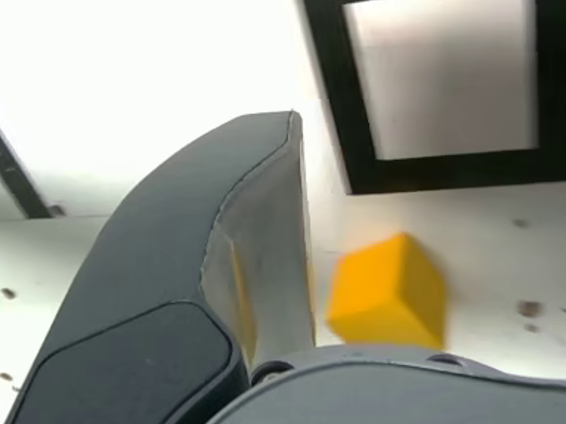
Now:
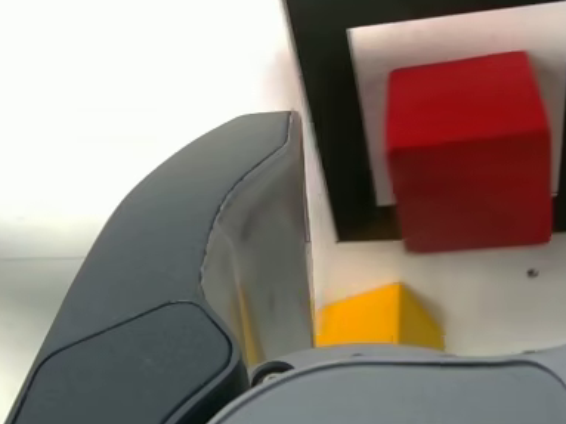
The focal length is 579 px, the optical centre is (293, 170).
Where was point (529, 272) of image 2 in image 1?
[517, 222]
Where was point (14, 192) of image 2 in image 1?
[83, 155]
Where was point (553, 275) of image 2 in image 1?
[537, 224]
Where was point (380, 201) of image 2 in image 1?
[385, 156]
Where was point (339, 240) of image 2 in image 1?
[350, 192]
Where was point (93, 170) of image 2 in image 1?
[147, 133]
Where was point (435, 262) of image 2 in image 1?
[434, 213]
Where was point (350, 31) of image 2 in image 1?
[351, 8]
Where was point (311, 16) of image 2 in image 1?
out of view
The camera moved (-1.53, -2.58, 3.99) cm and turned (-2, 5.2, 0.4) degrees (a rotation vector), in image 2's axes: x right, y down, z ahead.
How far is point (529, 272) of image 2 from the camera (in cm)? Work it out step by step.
In image 1: (517, 222)
Lens distortion: small
Corrected for the turn = (517, 222) rotated by (2, -5.2, -0.4) degrees = (458, 199)
Shift in y = 199 - 272 = -73 px
Pixels from centre = 199 - 170 = 29 px
Depth = (focal length · move down - pixels from centre · move ahead) / shift = (579 · (-2.58) - 29 · 3.99) / (-73) = (-1493.82 - 115.71) / (-73) = -1609.53 / (-73) = 22.0 cm
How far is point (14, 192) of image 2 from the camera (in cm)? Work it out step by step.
In image 1: (83, 155)
Lens distortion: small
Corrected for the turn = (83, 155) rotated by (2, -5.2, -0.4) degrees = (21, 135)
Shift in y = 135 - 192 = -57 px
Pixels from centre = 135 - 170 = -35 px
Depth = (focal length · move down - pixels from centre · move ahead) / shift = (579 · (-2.58) - (-35) · 3.99) / (-57) = (-1493.82 - (-139.65)) / (-57) = -1354.17 / (-57) = 23.8 cm
